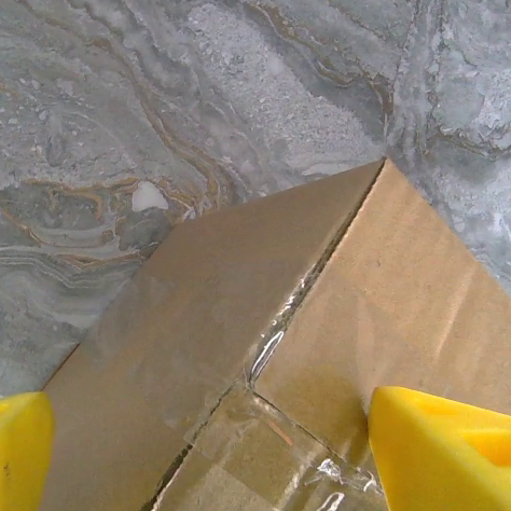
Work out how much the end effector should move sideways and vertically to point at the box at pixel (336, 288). right: 30 millimetres; up: 23 millimetres
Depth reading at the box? 97 millimetres
